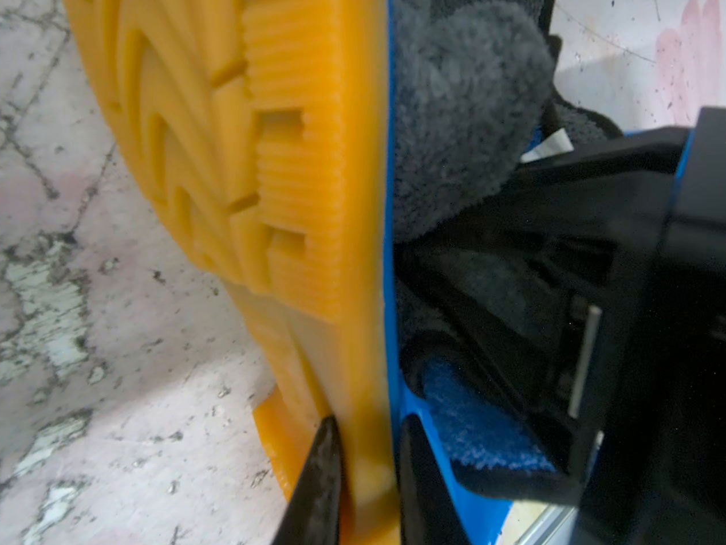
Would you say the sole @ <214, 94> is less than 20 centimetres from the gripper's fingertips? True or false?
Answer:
True
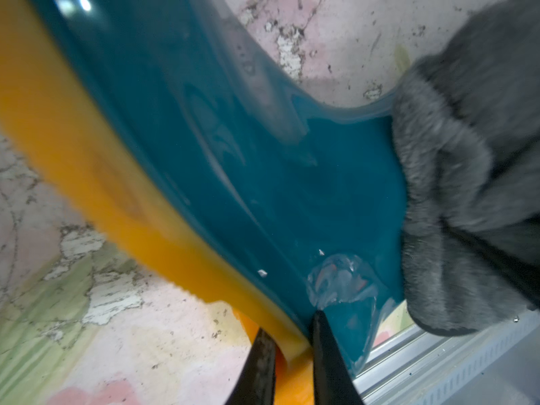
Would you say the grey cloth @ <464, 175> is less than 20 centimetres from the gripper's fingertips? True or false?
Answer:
True
